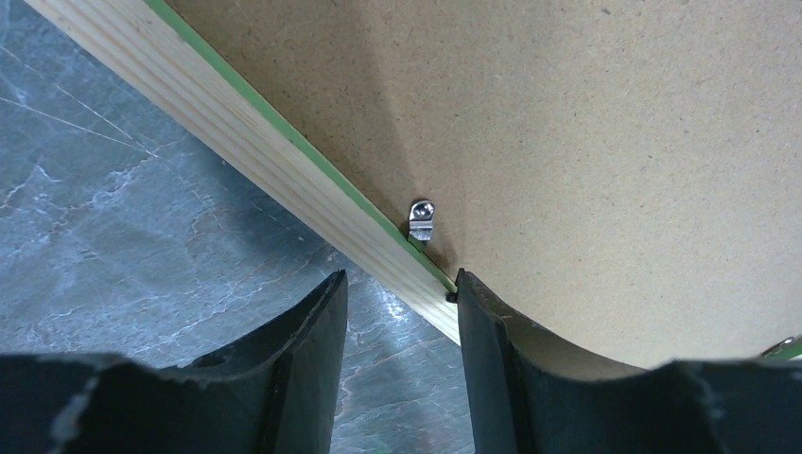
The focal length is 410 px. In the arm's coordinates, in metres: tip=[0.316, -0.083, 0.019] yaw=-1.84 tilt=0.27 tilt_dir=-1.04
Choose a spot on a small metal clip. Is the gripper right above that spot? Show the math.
Small metal clip: pixel (422, 213)
Going straight down, the gripper lands at: (402, 279)
Gap right in the picture: about 0.008 m
Gap up in the picture: about 0.029 m
Picture right, in the arm's axes = (cos(yaw), sin(yaw)) = (cos(-1.84), sin(-1.84)) = (-0.266, -0.964)
Picture up, in the arm's axes = (-sin(yaw), cos(yaw)) = (0.964, -0.266)
Move = gap right * picture right + gap up * picture up = 0.008 * (-0.266, -0.964) + 0.029 * (0.964, -0.266) = (0.026, -0.015) m
New position = tip + move = (0.316, -0.083) + (0.026, -0.015) = (0.342, -0.098) m
Distance to move = sqrt(0.026^2 + (-0.015)^2) = 0.030 m
Lined up (within 0.02 m)? 0.030 >= 0.02, so no
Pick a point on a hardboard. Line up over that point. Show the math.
Hardboard: pixel (588, 122)
Going straight down, the gripper lands at: (402, 279)
Gap right in the picture: about 0.058 m
Gap up in the picture: about 0.056 m
Picture right, in the arm's axes = (cos(yaw), sin(yaw)) = (cos(-1.84), sin(-1.84)) = (-0.266, -0.964)
Picture up, in the arm's axes = (-sin(yaw), cos(yaw)) = (0.964, -0.266)
Move = gap right * picture right + gap up * picture up = 0.058 * (-0.266, -0.964) + 0.056 * (0.964, -0.266) = (0.039, -0.071) m
New position = tip + move = (0.316, -0.083) + (0.039, -0.071) = (0.355, -0.154) m
Distance to move = sqrt(0.039^2 + (-0.071)^2) = 0.081 m
Lined up to begin with (within 0.02 m)? 0.081 >= 0.02, so no
